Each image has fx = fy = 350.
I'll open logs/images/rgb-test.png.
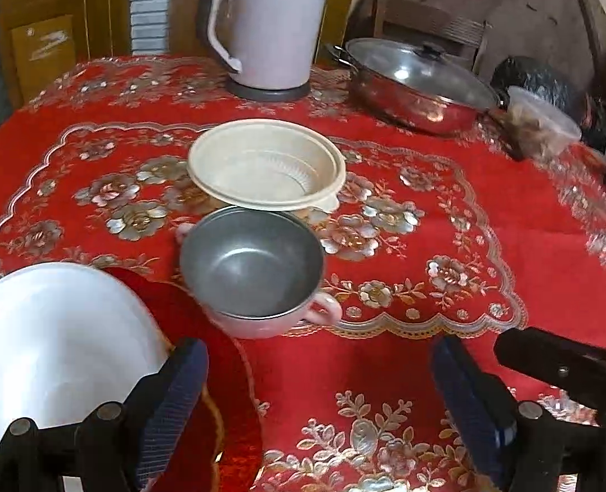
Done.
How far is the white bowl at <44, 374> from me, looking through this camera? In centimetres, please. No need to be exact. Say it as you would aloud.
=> Seventeen centimetres.
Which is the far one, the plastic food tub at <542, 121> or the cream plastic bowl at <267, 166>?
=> The plastic food tub.
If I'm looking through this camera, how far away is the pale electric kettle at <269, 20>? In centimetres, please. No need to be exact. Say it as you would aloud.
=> Forty centimetres.
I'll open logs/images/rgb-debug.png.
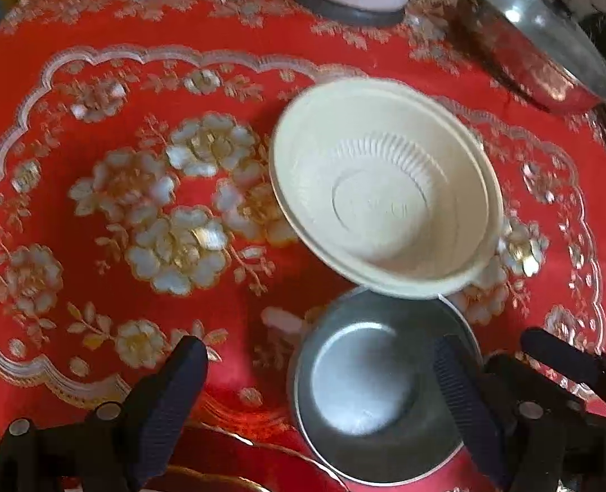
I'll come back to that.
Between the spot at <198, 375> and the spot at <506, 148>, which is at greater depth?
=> The spot at <506, 148>.
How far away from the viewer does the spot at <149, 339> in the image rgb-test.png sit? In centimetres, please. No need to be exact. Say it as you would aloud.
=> Fifteen centimetres.
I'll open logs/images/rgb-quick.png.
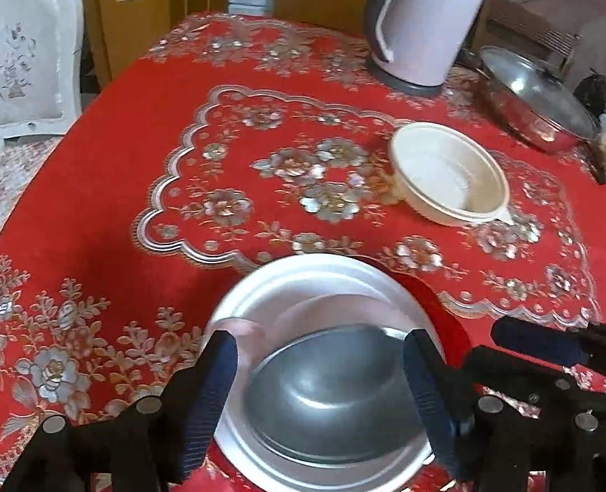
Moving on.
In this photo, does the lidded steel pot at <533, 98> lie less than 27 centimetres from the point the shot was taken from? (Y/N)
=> N.
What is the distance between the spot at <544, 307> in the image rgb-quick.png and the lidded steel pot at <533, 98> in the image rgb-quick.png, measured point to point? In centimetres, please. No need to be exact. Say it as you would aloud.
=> Forty-six centimetres.
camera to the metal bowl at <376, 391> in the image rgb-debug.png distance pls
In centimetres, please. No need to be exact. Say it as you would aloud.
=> Nineteen centimetres.
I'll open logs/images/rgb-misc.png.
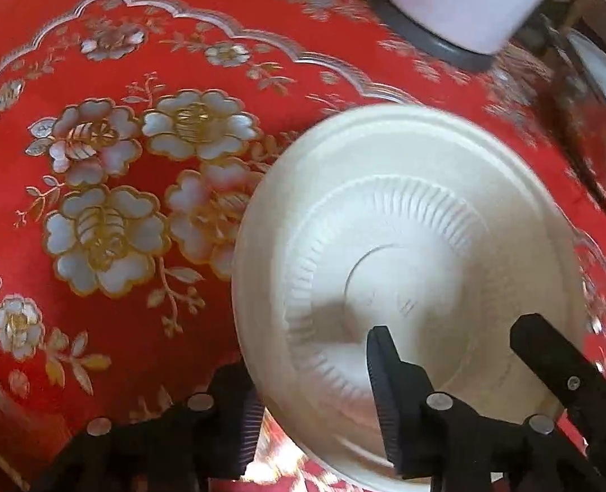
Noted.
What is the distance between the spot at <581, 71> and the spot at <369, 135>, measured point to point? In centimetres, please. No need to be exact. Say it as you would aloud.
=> Twenty-six centimetres.
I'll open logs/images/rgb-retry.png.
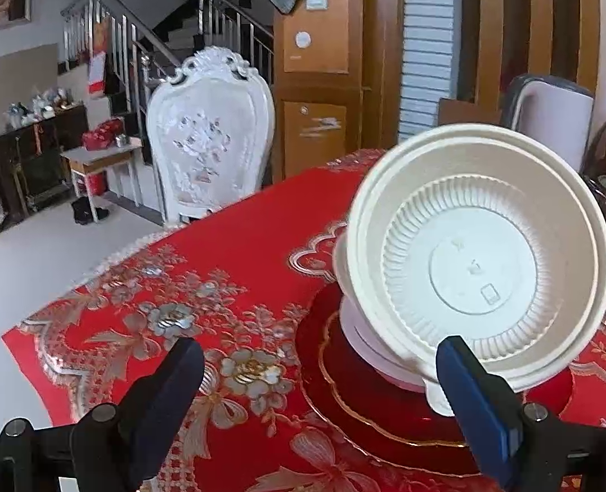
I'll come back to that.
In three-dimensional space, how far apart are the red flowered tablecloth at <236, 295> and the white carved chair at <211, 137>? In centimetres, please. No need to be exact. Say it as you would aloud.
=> Seventy-five centimetres.
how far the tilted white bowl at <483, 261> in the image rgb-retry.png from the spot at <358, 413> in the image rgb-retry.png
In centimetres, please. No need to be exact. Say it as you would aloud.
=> Twelve centimetres.
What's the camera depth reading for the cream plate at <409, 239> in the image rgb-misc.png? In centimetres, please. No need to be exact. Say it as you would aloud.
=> Fifteen centimetres.
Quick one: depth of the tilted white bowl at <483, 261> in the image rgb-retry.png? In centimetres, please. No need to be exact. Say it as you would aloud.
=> Nineteen centimetres.
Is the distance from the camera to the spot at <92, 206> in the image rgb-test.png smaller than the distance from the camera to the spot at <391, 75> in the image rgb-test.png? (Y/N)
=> Y.
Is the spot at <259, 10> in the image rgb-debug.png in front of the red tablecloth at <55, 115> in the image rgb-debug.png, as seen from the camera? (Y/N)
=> N.
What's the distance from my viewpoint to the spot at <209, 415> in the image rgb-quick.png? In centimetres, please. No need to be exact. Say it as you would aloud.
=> Nine centimetres.
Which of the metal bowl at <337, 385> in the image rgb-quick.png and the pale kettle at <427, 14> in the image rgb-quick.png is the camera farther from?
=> The pale kettle.
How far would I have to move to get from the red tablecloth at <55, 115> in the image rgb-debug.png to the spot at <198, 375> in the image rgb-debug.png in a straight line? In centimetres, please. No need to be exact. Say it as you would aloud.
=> Twenty-five centimetres.
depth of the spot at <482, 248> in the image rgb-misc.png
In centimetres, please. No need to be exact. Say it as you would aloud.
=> Fifteen centimetres.
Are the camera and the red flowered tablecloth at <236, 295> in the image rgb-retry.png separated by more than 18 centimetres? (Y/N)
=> Y.
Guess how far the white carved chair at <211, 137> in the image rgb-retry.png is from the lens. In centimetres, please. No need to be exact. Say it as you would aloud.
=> Ninety-seven centimetres.
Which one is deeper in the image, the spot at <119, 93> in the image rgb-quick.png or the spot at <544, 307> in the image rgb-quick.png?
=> The spot at <119, 93> in the image rgb-quick.png.
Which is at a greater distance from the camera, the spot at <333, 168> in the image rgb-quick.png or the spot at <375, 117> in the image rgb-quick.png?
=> The spot at <375, 117> in the image rgb-quick.png.
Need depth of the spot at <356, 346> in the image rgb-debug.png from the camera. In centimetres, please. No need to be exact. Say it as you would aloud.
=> Nineteen centimetres.
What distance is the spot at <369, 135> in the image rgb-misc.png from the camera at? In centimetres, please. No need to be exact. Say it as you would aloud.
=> Thirteen centimetres.
